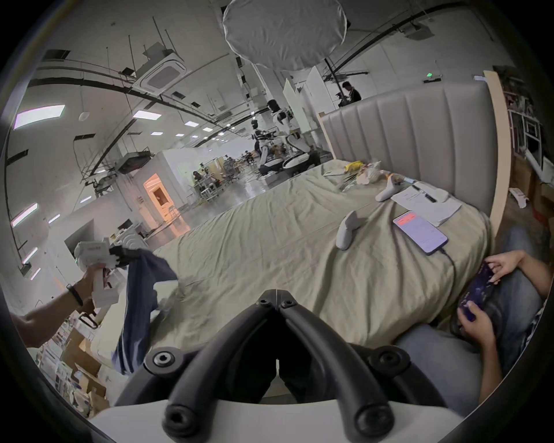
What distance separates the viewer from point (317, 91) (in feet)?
8.223

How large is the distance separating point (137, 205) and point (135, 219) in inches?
25.55

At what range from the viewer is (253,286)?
1.434 ft

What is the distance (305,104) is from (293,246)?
4.302m

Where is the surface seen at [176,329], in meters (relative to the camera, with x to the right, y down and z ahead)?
(-0.314, 0.337, 0.374)

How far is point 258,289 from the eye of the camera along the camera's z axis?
16.54 inches

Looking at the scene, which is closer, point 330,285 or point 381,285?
point 381,285

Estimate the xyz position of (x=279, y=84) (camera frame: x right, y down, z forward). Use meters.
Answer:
(0.064, -4.365, 4.008)

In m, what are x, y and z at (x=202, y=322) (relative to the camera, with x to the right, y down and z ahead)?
(-0.212, 0.286, 0.377)

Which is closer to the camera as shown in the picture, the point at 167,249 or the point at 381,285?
the point at 381,285

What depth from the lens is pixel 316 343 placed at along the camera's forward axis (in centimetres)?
5.7

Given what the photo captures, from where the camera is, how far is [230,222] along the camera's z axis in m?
0.971

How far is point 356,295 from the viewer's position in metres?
0.287

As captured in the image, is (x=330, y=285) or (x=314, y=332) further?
(x=330, y=285)

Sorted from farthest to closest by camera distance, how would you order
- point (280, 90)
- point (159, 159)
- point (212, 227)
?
point (159, 159)
point (280, 90)
point (212, 227)

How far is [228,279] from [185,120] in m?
7.736

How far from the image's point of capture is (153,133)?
5.001 m

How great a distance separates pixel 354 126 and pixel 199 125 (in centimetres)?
764.4

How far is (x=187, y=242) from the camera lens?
3.351ft

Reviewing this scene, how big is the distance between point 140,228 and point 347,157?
25.359ft

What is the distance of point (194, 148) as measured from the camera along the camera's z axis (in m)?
6.528

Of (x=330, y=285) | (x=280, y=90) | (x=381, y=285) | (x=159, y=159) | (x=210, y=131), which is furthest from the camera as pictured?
(x=210, y=131)

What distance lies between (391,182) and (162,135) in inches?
320.02
